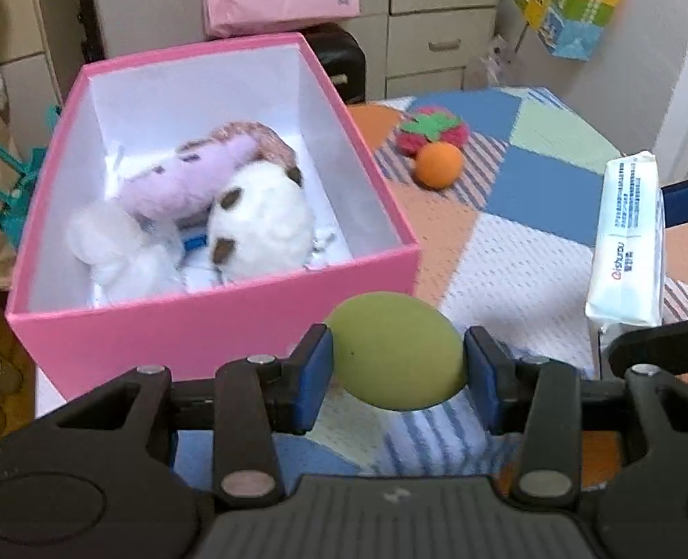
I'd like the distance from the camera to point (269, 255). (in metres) About 0.32 m
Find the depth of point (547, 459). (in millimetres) About 67 mm
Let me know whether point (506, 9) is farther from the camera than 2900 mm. No
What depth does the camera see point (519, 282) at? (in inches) About 14 in
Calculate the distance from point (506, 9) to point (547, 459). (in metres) About 1.46 m
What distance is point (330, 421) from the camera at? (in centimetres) About 29 cm
